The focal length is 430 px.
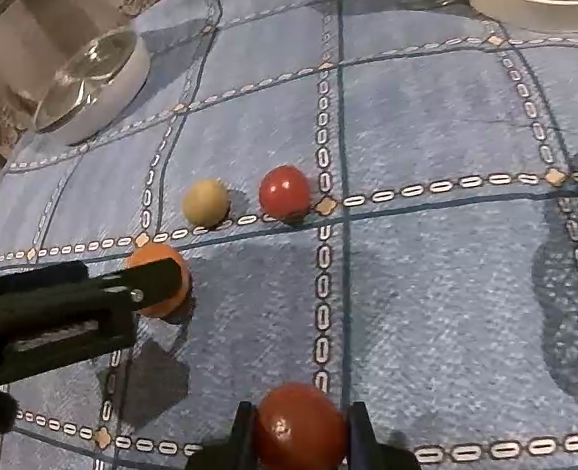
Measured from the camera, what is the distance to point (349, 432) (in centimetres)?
10.5

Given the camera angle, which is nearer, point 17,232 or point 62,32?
point 17,232

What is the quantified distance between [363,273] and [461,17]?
0.782 feet

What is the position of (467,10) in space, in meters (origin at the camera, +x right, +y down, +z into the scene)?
(0.144, -0.194, 0.299)

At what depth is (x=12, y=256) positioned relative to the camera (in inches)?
12.87

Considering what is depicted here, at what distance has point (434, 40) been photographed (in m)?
0.28

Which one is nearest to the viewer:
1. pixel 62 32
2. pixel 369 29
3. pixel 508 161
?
pixel 508 161

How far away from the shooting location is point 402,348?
17.6 cm

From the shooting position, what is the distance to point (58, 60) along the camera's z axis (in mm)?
418

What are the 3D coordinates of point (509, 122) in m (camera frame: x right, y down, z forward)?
(0.124, -0.069, 0.217)

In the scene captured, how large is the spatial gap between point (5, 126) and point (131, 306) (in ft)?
1.94

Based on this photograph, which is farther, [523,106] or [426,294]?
[523,106]

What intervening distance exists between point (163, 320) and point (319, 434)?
157 millimetres

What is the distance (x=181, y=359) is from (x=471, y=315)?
5.83 inches

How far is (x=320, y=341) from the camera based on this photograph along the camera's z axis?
0.19 m

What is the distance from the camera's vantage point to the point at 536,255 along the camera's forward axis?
17.5cm

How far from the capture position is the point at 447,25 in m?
0.29

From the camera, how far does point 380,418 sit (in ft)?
0.54

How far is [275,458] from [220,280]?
0.467 feet

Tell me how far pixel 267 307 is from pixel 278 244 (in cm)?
3.7

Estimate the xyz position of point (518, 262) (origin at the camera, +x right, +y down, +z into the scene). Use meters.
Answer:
(0.105, 0.009, 0.176)

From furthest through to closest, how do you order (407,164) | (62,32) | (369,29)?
(62,32) > (369,29) > (407,164)
